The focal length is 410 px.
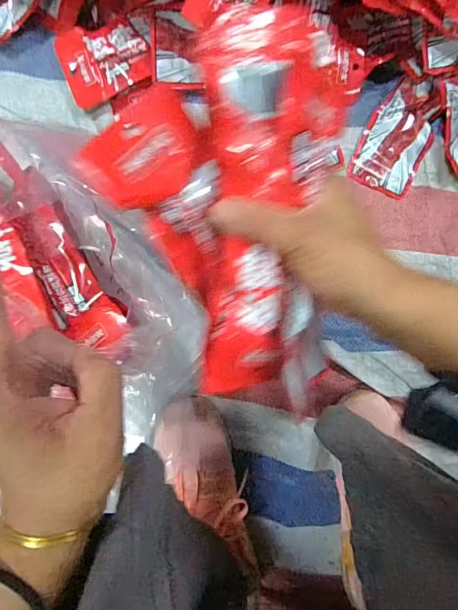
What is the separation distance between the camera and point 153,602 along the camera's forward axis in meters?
0.22

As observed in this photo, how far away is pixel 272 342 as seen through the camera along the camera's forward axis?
11.09 inches

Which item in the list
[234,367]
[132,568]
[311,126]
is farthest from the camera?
[234,367]

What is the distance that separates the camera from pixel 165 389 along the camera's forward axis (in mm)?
469

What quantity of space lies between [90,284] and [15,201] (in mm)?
108

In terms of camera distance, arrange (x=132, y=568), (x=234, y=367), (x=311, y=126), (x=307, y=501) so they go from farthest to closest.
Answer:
1. (x=307, y=501)
2. (x=234, y=367)
3. (x=311, y=126)
4. (x=132, y=568)

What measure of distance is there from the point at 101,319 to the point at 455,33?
1.512 ft

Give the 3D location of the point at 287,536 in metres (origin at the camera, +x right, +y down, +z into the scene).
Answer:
(0.069, 0.277, 0.499)

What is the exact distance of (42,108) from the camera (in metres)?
0.47

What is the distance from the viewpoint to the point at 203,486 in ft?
1.43

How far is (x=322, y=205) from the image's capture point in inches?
9.99

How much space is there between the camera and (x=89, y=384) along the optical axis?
0.703ft

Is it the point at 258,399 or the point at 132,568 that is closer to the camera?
the point at 132,568

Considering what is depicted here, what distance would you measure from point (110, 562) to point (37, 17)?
0.55m

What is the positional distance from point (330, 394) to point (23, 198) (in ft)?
1.28

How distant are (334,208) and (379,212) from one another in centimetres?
26.9

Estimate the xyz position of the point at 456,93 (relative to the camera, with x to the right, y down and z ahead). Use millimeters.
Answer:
(254, -238, 455)

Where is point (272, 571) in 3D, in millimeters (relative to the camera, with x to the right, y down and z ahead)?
(50, 311, 486)

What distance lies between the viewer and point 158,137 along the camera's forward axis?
0.786ft

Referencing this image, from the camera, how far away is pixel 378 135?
48.0 centimetres

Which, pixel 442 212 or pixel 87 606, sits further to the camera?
pixel 442 212

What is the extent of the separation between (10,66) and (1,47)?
2.3cm
